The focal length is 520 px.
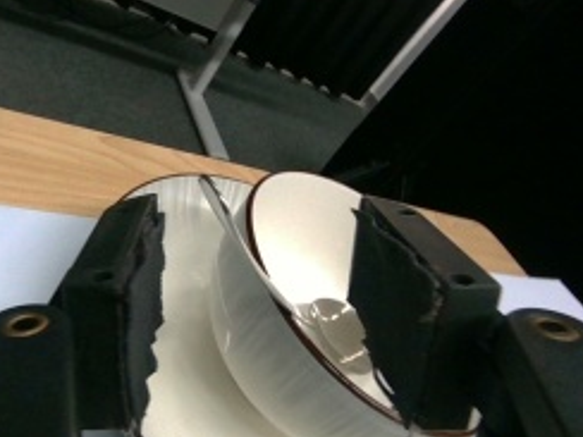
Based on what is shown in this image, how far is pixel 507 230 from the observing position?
1311 millimetres

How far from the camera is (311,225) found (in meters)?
0.226

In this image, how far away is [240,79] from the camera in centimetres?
215.2

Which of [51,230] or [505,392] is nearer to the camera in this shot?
[505,392]

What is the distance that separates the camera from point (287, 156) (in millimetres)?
1906

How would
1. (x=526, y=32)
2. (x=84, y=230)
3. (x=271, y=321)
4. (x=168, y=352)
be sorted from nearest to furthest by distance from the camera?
(x=271, y=321)
(x=168, y=352)
(x=84, y=230)
(x=526, y=32)

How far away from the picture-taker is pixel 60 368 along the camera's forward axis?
5.7 centimetres

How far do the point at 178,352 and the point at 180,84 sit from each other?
5.641ft

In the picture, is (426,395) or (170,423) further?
(170,423)

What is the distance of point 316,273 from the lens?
0.232 metres

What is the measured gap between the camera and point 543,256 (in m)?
1.239

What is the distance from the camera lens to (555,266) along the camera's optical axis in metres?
1.215

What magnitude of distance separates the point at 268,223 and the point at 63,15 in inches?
69.71

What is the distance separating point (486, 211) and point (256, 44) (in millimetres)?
1328

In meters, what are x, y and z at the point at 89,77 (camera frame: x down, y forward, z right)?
(-0.427, 1.495, -0.608)

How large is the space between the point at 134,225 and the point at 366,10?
2499mm

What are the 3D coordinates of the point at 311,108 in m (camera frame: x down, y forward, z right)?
(-0.498, 2.399, 0.083)

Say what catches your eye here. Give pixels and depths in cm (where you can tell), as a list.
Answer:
- bowl (302, 318)
- saucer (182, 411): 18.0 cm
